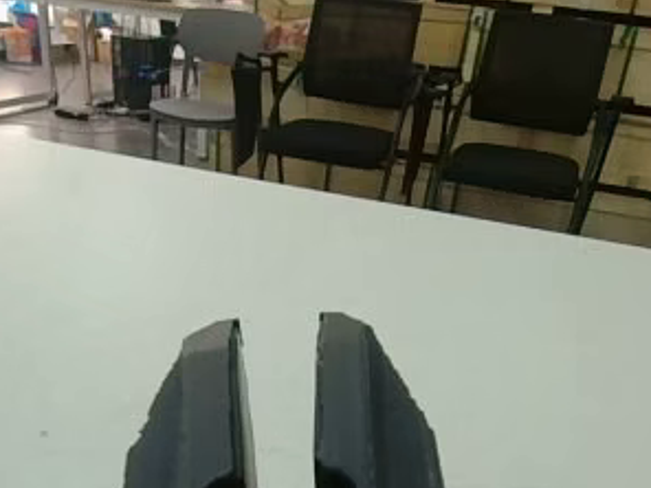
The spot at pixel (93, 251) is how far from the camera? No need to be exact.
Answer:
47 centimeters from the camera.
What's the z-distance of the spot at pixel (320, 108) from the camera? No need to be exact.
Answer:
I'd estimate 288 centimeters.
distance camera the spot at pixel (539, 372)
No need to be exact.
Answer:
It's 37 centimeters away.
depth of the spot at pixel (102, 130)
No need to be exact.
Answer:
It's roughly 388 centimeters from the lens.
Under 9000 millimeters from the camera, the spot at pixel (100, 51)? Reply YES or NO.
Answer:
YES
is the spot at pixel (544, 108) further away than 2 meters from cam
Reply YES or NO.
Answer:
YES
